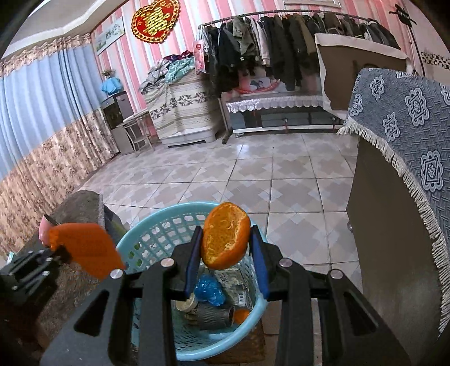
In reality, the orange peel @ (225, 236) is 1.1 inches wide.
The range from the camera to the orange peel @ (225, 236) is 4.0 inches.
